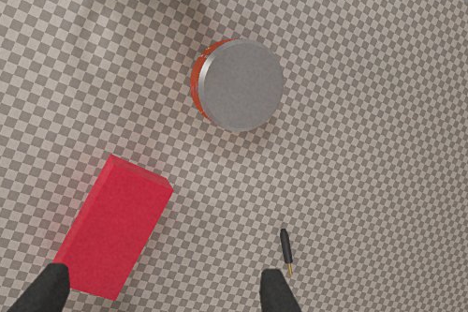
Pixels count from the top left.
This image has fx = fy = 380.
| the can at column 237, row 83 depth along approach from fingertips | 23.5 centimetres |
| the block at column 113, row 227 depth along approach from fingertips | 18.2 centimetres |
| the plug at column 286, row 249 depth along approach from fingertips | 25.1 centimetres |
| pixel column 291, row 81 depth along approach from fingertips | 29.1 centimetres |
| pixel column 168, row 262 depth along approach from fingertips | 22.0 centimetres |
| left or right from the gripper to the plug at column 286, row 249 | right |
